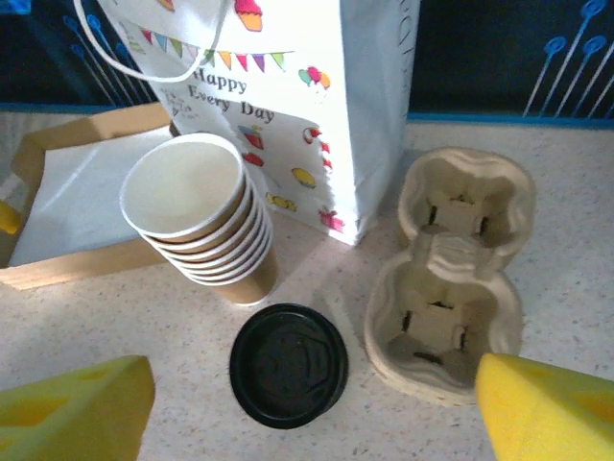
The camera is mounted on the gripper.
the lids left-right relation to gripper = left
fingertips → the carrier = 236 mm
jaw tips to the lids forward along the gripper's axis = 155 mm
